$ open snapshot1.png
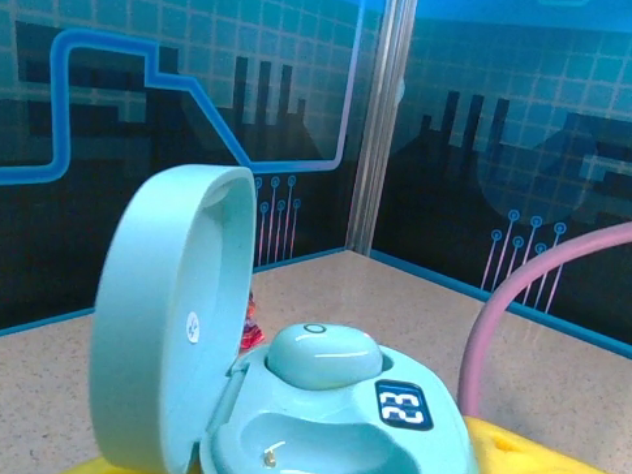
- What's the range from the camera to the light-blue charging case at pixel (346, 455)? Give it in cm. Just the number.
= 7.1
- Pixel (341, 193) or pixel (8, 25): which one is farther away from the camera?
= pixel (341, 193)
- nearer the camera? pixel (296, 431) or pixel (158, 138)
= pixel (296, 431)
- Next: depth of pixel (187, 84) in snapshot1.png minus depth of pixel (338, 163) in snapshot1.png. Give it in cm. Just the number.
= -26.5
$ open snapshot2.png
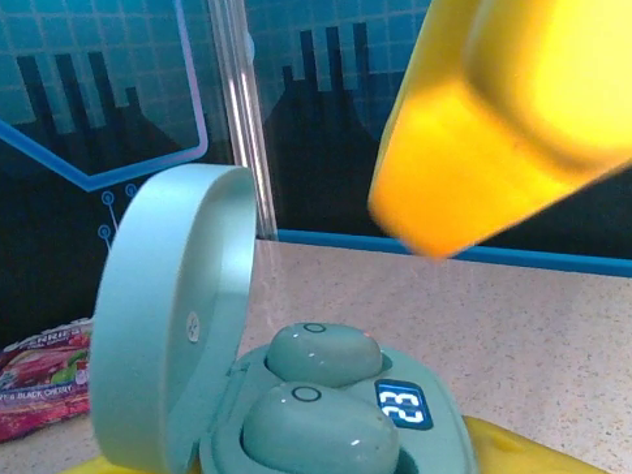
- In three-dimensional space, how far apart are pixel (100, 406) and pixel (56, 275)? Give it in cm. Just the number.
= 61.6
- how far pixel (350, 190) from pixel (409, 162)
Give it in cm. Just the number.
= 71.4
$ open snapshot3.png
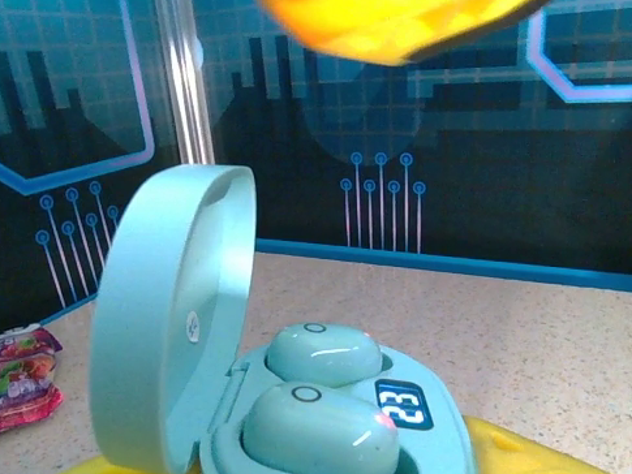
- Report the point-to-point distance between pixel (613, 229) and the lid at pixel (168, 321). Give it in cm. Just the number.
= 67.5
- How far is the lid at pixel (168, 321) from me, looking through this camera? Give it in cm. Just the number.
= 5.0
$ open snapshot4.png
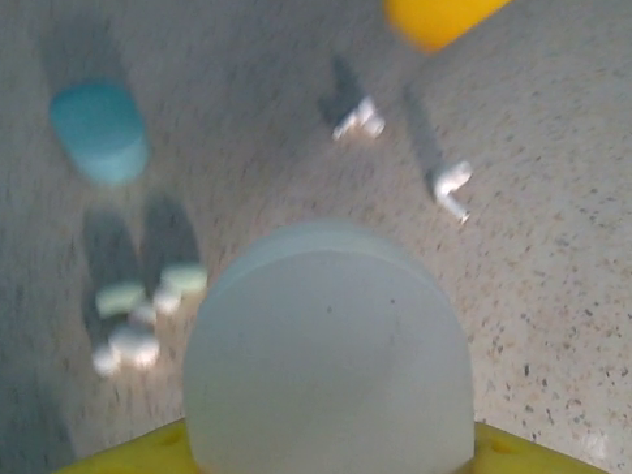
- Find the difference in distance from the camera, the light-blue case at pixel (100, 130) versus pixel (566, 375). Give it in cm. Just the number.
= 3.5
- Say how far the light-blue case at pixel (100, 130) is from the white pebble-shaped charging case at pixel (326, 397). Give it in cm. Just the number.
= 23.2
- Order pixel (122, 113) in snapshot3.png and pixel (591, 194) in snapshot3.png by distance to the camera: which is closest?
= pixel (591, 194) in snapshot3.png
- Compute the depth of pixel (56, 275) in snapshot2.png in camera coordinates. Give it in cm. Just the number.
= 59.9
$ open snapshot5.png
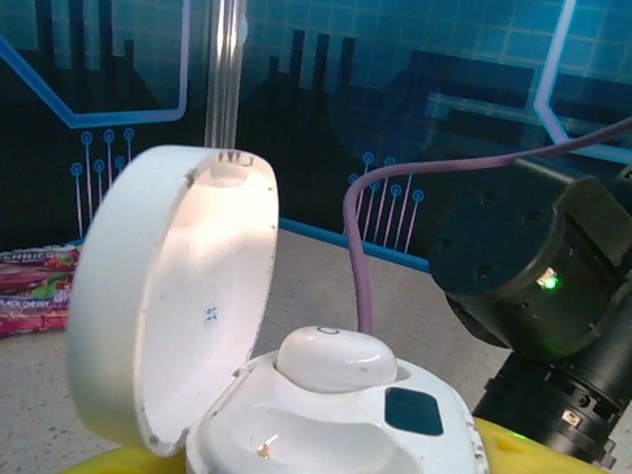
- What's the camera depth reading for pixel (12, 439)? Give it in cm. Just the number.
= 34.4
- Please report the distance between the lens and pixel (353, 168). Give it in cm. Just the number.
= 82.8
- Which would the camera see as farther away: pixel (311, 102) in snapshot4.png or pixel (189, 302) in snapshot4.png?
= pixel (311, 102) in snapshot4.png
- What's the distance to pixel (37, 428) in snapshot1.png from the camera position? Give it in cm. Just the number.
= 38.3
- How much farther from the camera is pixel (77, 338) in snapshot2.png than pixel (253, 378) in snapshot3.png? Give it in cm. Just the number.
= 39.3
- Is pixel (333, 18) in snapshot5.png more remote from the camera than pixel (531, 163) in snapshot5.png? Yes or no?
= yes
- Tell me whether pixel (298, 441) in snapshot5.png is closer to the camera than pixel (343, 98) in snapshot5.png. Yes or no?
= yes
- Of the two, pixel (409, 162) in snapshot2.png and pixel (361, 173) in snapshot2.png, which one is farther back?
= pixel (361, 173) in snapshot2.png
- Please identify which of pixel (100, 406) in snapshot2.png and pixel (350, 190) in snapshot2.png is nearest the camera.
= pixel (100, 406) in snapshot2.png
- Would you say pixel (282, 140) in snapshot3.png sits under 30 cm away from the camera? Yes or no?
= no
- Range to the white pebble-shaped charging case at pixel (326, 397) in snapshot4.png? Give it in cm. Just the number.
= 6.3
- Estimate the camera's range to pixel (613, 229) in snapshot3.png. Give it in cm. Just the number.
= 60.8
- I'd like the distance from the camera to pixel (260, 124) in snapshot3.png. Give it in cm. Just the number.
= 78.5
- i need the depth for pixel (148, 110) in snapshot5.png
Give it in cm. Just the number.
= 76.6
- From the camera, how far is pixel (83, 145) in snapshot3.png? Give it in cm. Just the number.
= 67.1
